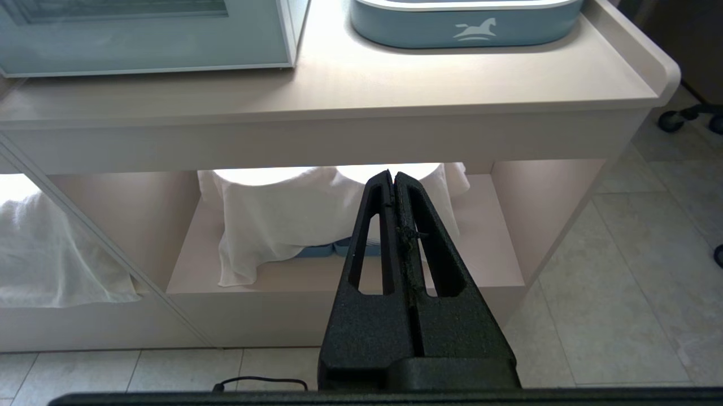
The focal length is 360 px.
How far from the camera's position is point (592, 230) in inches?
53.54

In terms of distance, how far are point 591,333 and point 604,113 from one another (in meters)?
0.966

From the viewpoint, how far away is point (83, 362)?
1.137 meters

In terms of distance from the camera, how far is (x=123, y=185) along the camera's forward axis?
70.6 centimetres

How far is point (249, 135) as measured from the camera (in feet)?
1.534

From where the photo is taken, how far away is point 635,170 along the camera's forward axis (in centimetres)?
152.1

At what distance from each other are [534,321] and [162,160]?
1155 millimetres

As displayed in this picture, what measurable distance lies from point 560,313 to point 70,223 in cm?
136.7

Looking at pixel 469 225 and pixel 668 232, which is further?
pixel 668 232

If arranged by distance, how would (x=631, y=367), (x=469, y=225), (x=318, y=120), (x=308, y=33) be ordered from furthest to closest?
(x=631, y=367), (x=469, y=225), (x=308, y=33), (x=318, y=120)

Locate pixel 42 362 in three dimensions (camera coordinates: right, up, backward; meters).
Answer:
(-1.004, -0.497, -1.143)

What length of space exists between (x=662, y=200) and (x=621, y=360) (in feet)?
2.342

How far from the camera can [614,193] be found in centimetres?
145.5

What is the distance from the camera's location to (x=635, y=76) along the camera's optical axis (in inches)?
17.97

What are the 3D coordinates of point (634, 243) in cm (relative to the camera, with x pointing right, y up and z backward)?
(99.6, -14.5, -132.5)

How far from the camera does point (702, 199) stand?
1428 millimetres

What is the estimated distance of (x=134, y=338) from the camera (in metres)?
1.066

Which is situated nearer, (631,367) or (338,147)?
(338,147)

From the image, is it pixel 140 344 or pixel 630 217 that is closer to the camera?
pixel 140 344

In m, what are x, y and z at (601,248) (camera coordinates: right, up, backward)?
(0.868, -0.161, -1.319)

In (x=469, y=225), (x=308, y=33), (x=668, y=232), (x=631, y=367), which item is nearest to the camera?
(x=308, y=33)

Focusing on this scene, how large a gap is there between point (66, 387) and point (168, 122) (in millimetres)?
1115

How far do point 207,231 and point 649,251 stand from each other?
1.486m
